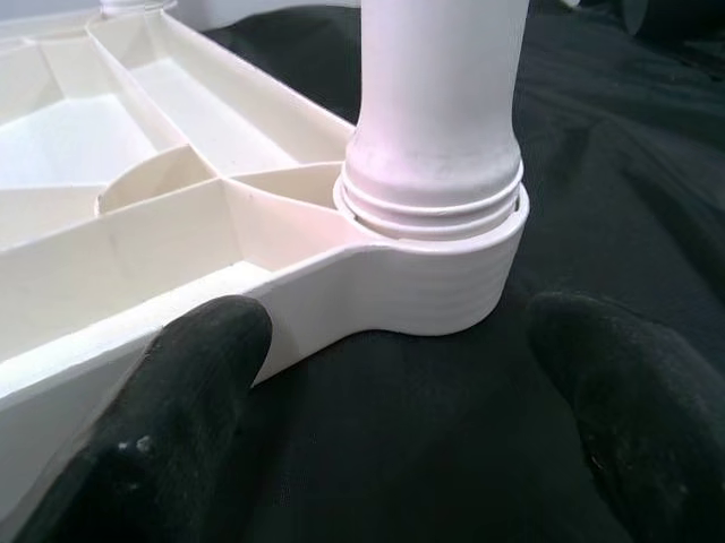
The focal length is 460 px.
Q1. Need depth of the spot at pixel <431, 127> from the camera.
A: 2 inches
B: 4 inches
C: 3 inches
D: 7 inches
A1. B

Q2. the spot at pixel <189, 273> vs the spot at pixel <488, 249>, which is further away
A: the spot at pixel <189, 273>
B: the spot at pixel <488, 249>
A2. A

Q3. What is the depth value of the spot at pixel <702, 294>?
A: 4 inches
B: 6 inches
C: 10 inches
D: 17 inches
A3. B

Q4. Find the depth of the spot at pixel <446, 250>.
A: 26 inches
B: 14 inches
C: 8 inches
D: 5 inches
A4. D

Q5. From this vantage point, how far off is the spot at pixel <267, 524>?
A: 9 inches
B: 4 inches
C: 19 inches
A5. B

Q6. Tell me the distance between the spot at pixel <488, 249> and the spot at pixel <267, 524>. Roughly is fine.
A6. 3 inches.

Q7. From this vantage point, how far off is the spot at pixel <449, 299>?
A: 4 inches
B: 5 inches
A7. B

